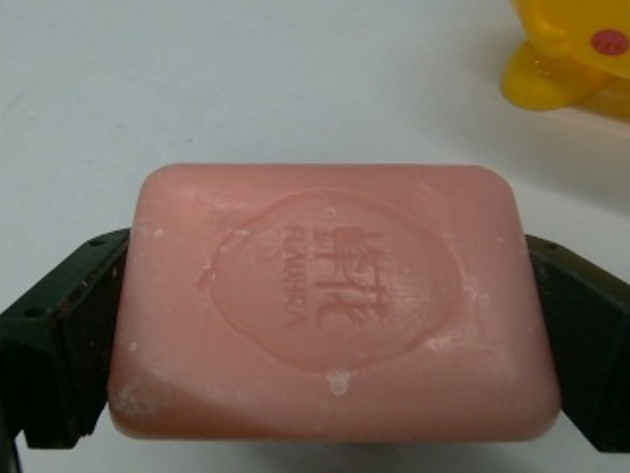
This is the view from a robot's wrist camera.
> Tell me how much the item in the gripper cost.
Can't tell from the photo.
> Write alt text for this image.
A pink bar of soap with an embossed emblem is held between two dark gripper jaws above a white surface, with part of a yellow object in the corner.
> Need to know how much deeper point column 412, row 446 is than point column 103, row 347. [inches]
2.0
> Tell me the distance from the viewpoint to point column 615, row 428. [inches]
2.9
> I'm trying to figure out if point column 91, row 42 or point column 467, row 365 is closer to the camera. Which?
point column 467, row 365
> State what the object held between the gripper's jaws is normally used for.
It is normally used with water for washing the skin.
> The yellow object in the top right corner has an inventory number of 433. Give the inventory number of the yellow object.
433
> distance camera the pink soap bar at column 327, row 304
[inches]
2.9
